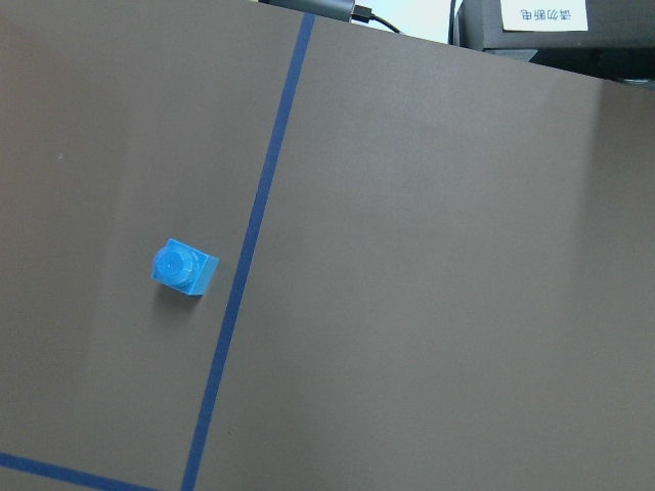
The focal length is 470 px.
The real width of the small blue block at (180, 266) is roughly 1.2 inches.
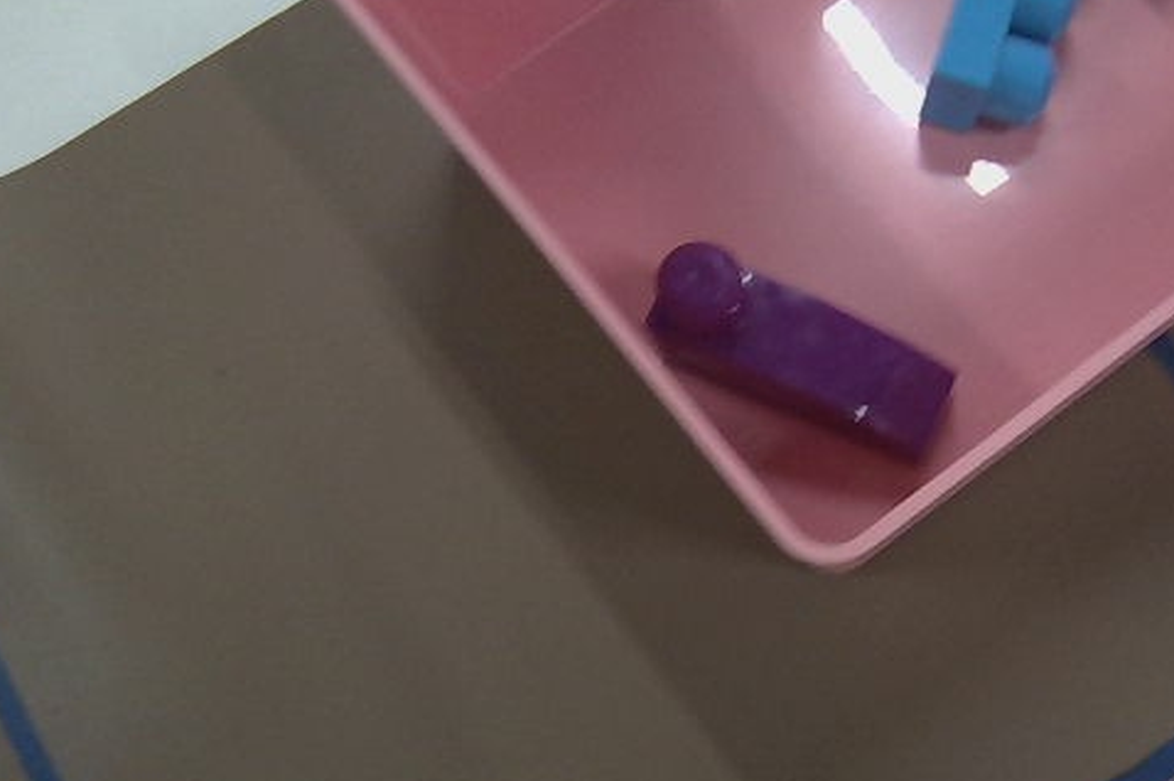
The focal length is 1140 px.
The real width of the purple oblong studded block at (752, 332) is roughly 1.4 inches.
